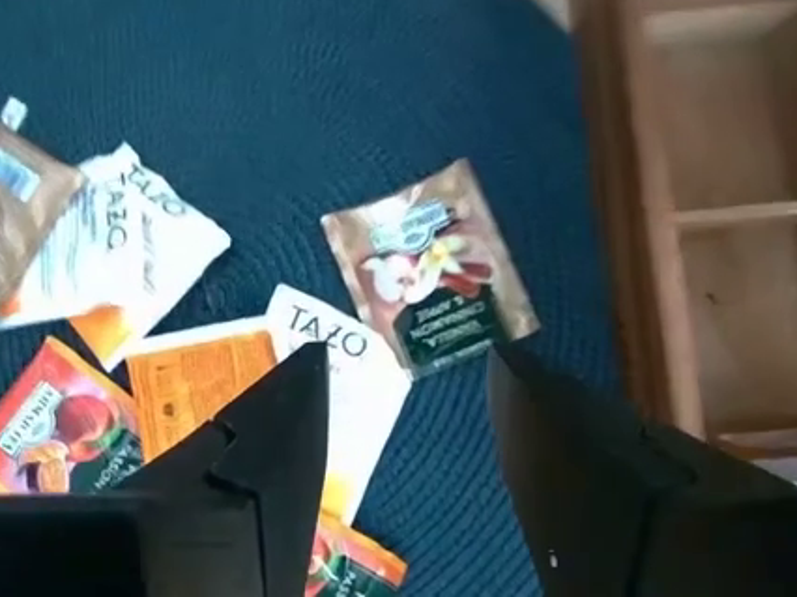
### To drag the tan-brown tea sachet at (10, 188) toward the centre of the photo, which way should it be pulled, right or left?
Right

### To stop the tea packet at (431, 277) from being pushed sideways into the tan-brown tea sachet at (10, 188), which side of the tea packet at (431, 277) should a stopper go on, right or left, as the camera sees it?
Left

